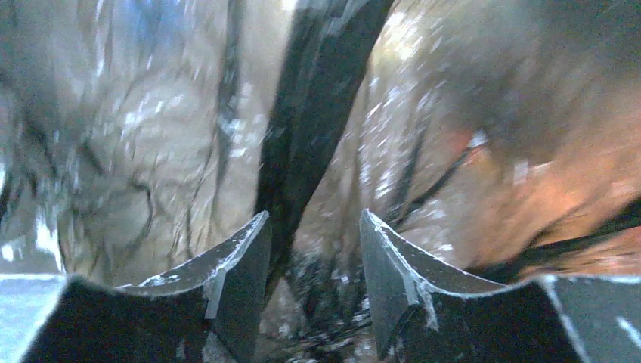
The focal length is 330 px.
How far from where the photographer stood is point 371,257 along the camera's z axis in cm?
12.3

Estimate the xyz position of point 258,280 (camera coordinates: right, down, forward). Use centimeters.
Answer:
(-2.2, 3.5, 11.6)

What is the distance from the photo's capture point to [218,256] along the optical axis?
0.305 feet

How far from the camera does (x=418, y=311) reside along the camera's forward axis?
0.217 feet

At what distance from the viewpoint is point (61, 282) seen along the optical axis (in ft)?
0.11

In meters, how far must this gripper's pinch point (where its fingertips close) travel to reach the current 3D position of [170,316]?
0.10

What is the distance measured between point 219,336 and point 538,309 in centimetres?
6.3

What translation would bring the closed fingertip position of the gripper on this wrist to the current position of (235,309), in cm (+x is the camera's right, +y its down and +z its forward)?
(-2.0, 1.7, -6.3)

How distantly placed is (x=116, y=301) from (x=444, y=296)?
0.158 ft

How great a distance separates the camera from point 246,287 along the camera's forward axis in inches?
3.88

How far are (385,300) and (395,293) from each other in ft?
0.04

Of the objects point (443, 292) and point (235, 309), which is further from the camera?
point (235, 309)

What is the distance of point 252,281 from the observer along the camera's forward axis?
0.11m

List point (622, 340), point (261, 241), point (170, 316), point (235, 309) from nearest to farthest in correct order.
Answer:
point (622, 340) < point (170, 316) < point (235, 309) < point (261, 241)

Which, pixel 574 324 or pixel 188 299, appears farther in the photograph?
pixel 188 299

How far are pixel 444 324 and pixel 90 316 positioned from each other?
0.05 meters

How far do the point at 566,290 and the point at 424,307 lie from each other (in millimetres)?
33

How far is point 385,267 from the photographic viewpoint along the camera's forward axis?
9.6 cm

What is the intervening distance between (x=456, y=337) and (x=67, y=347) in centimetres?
5.4

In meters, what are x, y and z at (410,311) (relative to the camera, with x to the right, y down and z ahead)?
(0.020, 0.028, 0.071)

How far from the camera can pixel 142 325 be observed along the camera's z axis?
4.8 cm

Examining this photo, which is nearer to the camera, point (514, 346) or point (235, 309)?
point (514, 346)

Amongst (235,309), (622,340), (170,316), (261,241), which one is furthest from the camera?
(261,241)

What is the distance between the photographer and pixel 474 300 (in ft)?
0.14

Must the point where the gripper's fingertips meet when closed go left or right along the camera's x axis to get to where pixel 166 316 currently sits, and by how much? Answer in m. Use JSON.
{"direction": "left", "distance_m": 0.022}

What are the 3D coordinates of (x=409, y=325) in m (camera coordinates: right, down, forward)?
(0.020, 0.032, 0.073)
